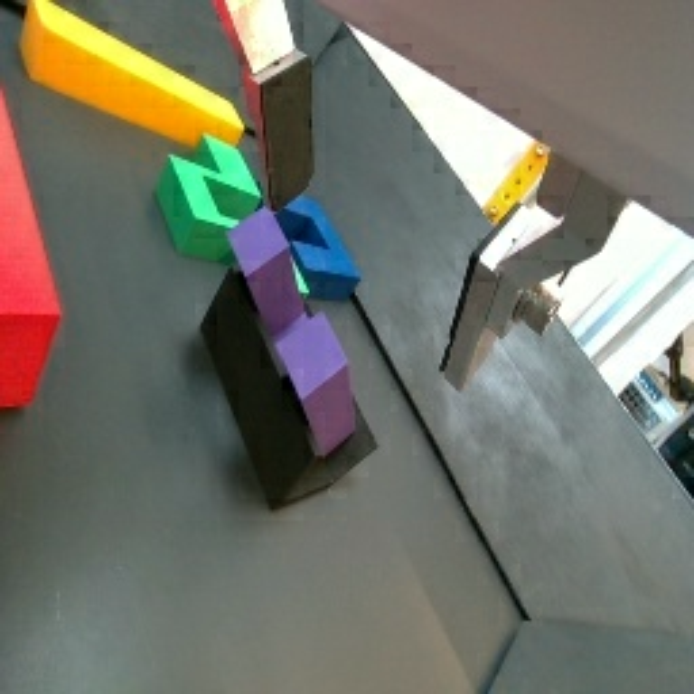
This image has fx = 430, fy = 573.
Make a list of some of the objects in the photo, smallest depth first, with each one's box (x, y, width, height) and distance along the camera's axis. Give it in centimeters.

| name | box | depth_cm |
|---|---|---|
| purple block | [277, 314, 78, 141] | 23.6 |
| purple block | [228, 209, 76, 127] | 26.0 |
| yellow block | [22, 0, 222, 146] | 33.5 |
| green block | [157, 136, 106, 127] | 35.6 |
| green block | [293, 263, 16, 35] | 38.7 |
| blue block | [277, 195, 84, 106] | 44.4 |
| yellow block | [483, 141, 67, 84] | 57.7 |

